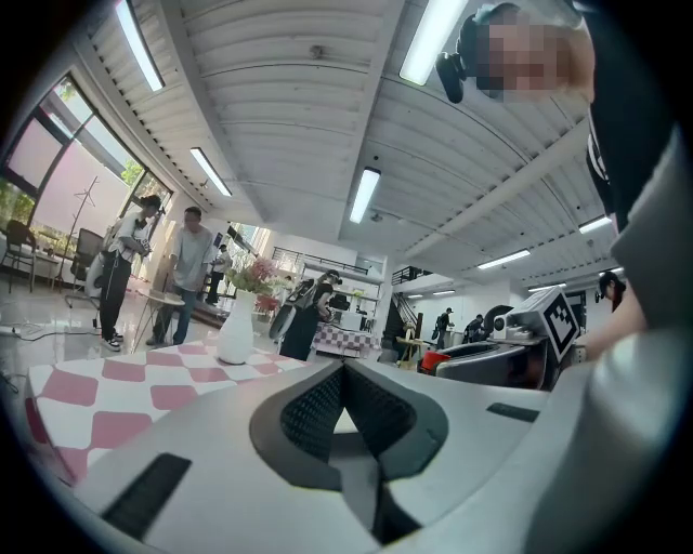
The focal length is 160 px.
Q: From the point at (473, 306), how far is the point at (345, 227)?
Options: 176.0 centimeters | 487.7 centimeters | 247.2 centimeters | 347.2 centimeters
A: 487.7 centimeters
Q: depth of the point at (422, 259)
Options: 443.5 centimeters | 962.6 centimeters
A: 443.5 centimeters
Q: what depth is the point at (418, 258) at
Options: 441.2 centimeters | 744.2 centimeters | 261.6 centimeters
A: 441.2 centimeters
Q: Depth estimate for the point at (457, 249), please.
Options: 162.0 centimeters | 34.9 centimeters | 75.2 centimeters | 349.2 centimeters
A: 349.2 centimeters
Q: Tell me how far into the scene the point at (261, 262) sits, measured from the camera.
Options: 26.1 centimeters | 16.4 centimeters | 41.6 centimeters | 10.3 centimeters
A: 41.6 centimeters
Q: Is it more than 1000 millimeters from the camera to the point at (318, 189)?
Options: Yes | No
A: Yes
